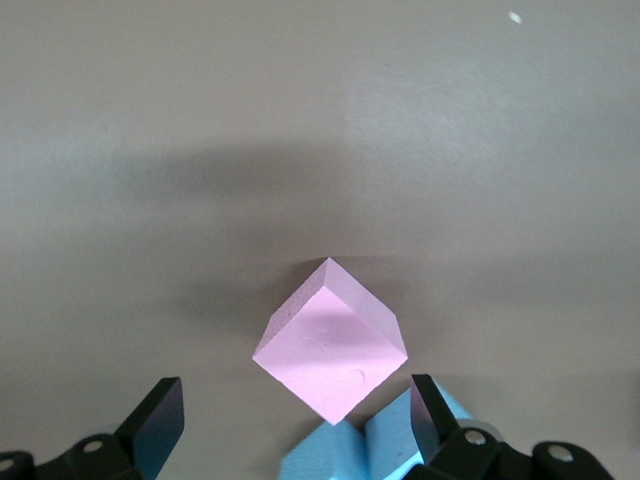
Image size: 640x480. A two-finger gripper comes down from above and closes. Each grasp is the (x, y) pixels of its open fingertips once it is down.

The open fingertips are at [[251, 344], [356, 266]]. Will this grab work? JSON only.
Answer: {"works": true}

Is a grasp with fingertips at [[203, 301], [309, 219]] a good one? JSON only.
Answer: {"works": false, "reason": "misses"}

